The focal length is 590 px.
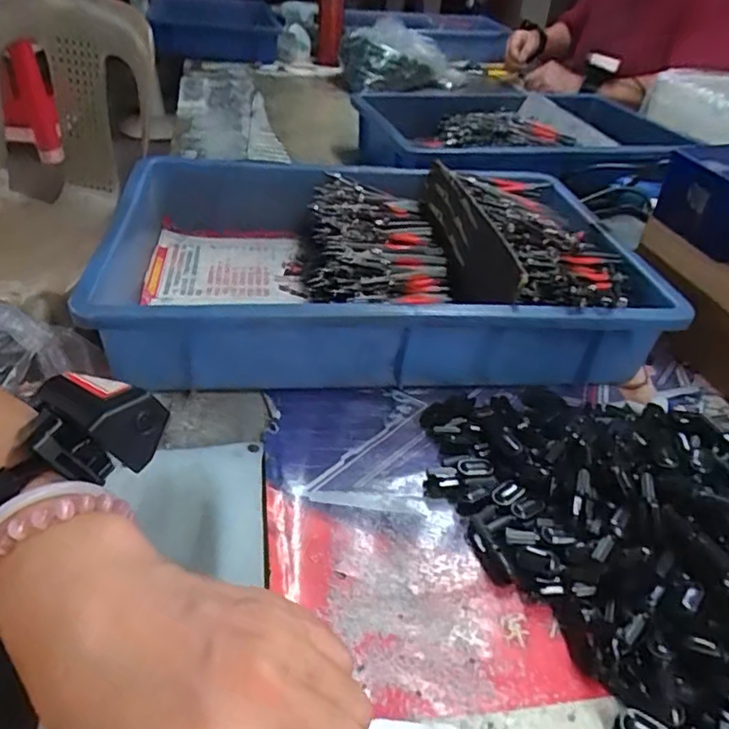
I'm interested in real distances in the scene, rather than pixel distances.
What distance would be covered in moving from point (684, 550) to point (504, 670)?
11.2cm

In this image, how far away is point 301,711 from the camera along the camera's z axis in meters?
0.18

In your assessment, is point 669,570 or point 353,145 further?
point 353,145

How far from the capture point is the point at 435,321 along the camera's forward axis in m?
0.41

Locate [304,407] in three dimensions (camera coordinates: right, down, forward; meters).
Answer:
(-0.044, 0.031, 0.428)

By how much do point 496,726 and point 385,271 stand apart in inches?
12.75

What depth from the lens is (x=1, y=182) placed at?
126.9cm

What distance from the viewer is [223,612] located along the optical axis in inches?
7.81

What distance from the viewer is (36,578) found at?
204 millimetres

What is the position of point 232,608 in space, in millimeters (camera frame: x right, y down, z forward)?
(-45, 83, 202)

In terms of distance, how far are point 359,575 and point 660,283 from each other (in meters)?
0.34

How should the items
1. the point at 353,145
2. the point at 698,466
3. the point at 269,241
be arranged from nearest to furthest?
the point at 698,466
the point at 269,241
the point at 353,145

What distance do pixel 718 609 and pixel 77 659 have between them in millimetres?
281

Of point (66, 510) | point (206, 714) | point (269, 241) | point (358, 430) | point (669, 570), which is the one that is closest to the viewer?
point (206, 714)

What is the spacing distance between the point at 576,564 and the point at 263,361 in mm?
233

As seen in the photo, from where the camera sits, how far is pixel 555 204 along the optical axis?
620 mm

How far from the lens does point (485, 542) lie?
0.34 metres

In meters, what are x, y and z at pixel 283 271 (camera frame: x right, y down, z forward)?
(-0.080, -0.092, 0.588)

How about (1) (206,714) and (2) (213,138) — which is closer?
(1) (206,714)

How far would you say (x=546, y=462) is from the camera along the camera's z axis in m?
0.38

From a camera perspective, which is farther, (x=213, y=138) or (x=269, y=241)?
(x=213, y=138)

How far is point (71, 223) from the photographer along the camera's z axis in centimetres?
128.1

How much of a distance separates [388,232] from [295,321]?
0.591 feet
